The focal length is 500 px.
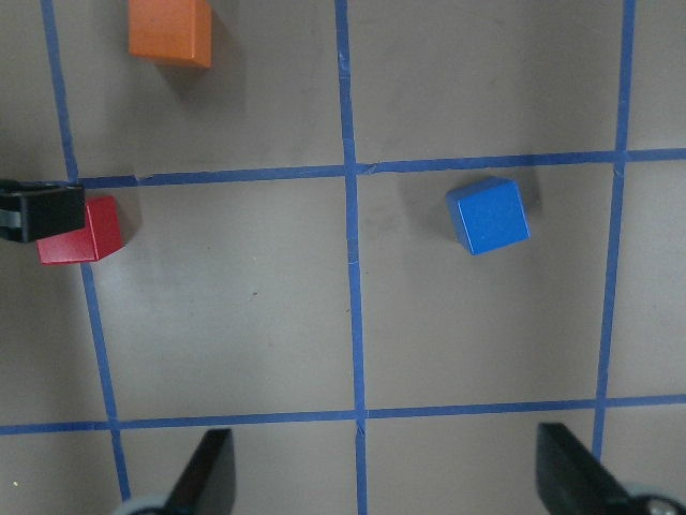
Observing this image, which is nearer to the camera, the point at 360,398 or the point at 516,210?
the point at 516,210

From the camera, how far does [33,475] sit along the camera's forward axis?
0.509 m

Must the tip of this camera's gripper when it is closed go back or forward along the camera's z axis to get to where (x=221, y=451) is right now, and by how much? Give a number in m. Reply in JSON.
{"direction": "back", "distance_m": 0.028}

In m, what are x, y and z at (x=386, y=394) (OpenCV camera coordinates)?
(0.040, 0.134, 0.488)

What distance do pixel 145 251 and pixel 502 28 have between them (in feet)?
1.200

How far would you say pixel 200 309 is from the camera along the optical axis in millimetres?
468

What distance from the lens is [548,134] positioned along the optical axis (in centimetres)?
43.2

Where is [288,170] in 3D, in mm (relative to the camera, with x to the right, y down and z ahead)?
(-50, -77, 439)

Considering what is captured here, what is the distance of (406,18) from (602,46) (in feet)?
0.546

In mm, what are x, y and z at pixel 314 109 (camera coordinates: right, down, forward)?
(-26, -126, 428)

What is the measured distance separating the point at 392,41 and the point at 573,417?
1.298ft

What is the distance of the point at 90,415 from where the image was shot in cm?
49.3

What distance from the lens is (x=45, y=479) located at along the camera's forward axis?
0.510 metres

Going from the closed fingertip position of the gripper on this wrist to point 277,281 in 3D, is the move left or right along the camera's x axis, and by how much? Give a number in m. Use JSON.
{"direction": "left", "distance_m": 0.075}

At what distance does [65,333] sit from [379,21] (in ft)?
1.318

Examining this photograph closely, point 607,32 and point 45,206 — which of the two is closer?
point 45,206

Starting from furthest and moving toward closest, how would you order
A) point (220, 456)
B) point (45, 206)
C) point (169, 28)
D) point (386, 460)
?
point (386, 460) > point (169, 28) > point (45, 206) > point (220, 456)

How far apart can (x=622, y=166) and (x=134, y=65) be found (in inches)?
16.92

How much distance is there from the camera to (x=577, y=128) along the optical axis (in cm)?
43.1

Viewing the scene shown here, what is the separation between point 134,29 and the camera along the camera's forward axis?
0.367 m

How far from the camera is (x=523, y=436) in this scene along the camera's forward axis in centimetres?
49.9

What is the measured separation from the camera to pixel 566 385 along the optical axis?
487 millimetres

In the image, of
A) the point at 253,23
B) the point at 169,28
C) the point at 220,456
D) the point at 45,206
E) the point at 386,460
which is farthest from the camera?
the point at 386,460

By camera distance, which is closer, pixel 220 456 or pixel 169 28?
pixel 220 456

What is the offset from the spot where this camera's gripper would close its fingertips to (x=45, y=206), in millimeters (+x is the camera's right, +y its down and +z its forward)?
(-213, -92, 174)

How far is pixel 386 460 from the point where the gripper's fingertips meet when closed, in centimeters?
37.7

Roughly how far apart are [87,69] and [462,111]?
1.050 feet
